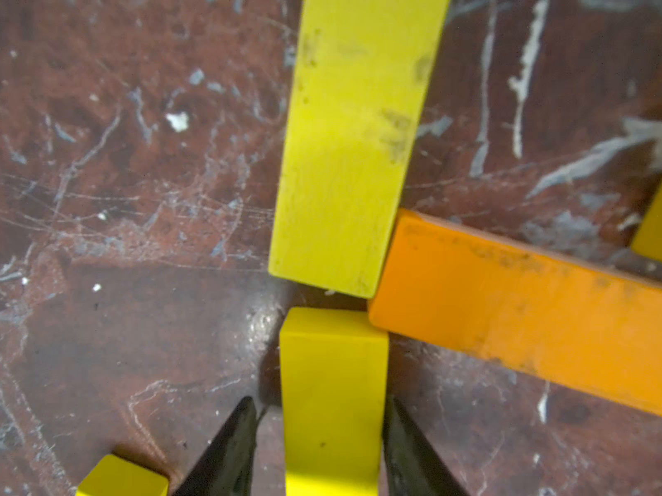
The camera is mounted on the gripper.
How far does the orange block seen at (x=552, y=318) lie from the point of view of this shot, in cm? 7.0
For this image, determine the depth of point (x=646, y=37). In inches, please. 2.6
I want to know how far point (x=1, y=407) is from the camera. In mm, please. 117
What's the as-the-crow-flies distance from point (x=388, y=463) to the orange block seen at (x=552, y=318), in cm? 6.2
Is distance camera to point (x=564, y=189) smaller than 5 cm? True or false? false
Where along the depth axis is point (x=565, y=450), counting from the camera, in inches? 3.7
